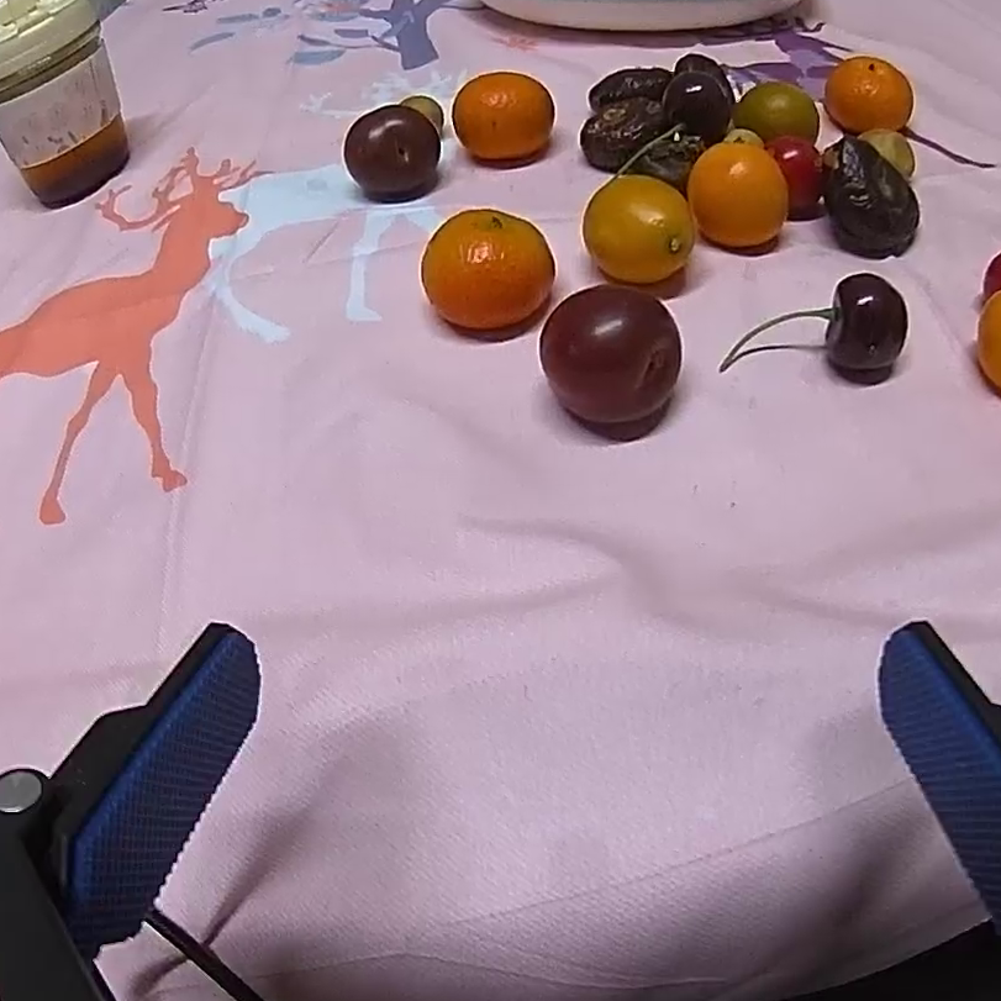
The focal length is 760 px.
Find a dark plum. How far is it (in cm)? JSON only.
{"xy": [610, 357], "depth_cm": 19.6}
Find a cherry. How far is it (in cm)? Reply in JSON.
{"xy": [869, 326], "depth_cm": 20.8}
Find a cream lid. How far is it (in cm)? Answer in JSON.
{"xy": [29, 31], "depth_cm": 28.0}
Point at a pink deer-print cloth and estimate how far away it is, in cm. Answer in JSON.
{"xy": [456, 598], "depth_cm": 17.3}
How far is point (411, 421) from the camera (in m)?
0.220
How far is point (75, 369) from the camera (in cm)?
25.2
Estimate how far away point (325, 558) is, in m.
0.186
